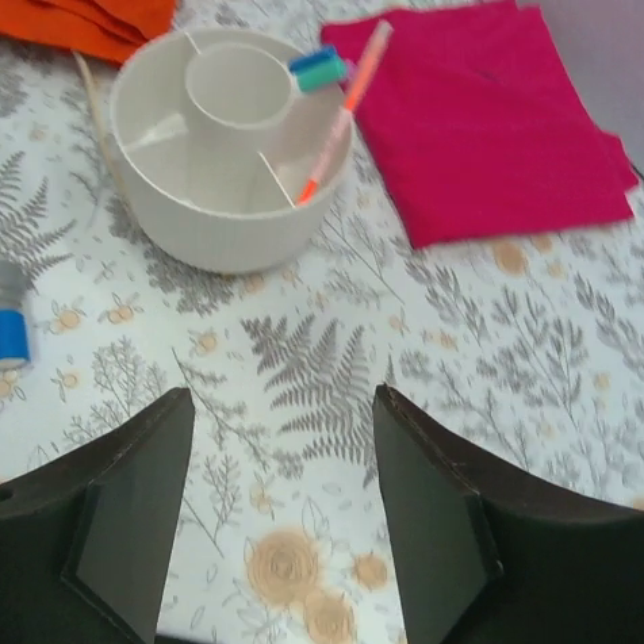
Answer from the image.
How far left/right must the TCP travel to sit in line with the dish at (219, 230), in millimeters? Just the number. Positive means left. +39
If I wanted my jaws lined up with the blue-capped marker at (318, 68), how far would I slide sideways, in millimeters? Just the number. Positive means left. -19
How far in front of the end effector tip, along its axis, is the dish at (219, 230), in millimeters? Just the number. 163
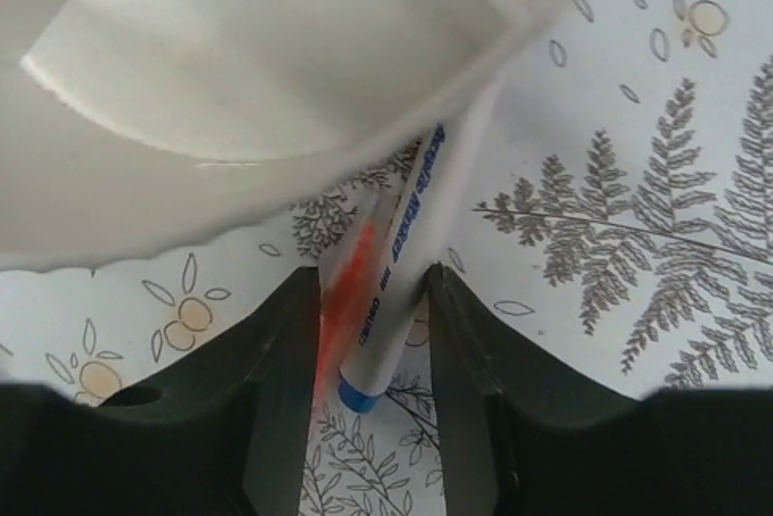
How far left/right must the TCP travel to sit in line with the pink-orange pen at (343, 291), in millimeters? Just the number. Positive means left. +8
